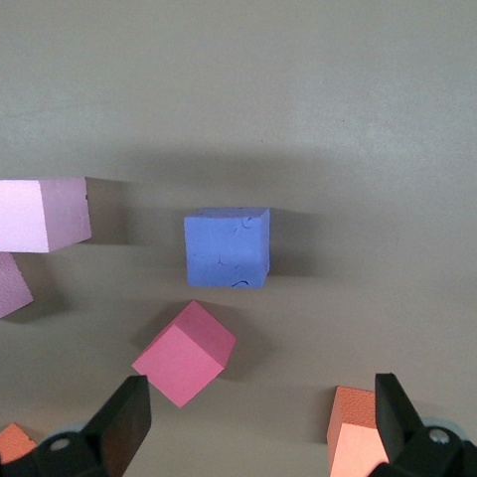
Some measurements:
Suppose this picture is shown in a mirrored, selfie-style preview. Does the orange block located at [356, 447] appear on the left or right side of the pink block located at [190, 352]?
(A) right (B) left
(B) left

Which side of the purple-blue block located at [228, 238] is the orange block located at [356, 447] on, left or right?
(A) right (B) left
(A) right

